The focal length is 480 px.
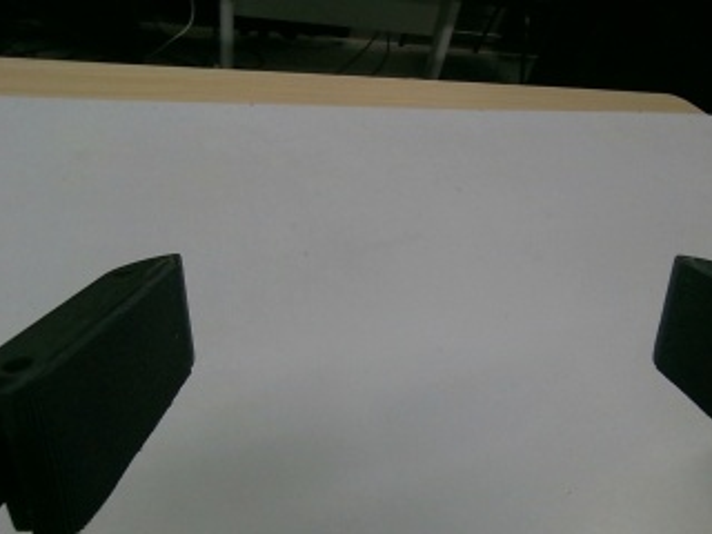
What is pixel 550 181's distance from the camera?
355 millimetres

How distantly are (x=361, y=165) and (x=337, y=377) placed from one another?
0.17 m

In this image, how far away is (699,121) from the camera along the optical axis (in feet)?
1.69

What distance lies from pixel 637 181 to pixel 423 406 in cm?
30.2

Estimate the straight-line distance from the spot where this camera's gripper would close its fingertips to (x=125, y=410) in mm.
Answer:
67

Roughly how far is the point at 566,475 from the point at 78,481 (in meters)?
0.18

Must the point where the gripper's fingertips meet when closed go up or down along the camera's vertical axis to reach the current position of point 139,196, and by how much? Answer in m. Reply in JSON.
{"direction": "up", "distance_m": 0.039}

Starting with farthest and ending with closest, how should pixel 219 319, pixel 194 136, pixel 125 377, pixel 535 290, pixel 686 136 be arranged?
1. pixel 686 136
2. pixel 194 136
3. pixel 535 290
4. pixel 219 319
5. pixel 125 377

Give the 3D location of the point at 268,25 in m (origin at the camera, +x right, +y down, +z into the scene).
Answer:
(-0.328, -0.910, 1.843)

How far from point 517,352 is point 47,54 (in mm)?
1747

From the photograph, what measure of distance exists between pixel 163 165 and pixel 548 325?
234 millimetres

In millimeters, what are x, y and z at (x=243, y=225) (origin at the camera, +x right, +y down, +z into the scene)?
(-59, -22, 263)

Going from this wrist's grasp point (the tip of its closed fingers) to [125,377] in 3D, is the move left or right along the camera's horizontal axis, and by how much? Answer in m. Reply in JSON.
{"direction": "left", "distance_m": 0.052}

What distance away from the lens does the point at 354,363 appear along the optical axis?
21.3 centimetres

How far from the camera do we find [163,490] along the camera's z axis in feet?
0.54

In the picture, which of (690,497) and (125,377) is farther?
(690,497)

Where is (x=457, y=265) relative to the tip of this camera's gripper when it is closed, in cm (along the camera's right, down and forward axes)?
(3.9, -0.3, 15.9)

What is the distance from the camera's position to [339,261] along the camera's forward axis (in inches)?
10.09

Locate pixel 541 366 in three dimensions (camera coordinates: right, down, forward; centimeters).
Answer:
(9.1, 4.8, 22.9)

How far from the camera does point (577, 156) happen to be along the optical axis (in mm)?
393

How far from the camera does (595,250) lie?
30.5 cm

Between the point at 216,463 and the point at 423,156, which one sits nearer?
the point at 216,463

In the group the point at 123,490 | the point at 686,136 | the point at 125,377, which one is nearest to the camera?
the point at 125,377

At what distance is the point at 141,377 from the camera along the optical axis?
0.08m

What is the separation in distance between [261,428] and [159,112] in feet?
0.77

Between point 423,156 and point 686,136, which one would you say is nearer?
point 423,156

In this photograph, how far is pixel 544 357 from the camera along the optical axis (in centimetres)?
23.3
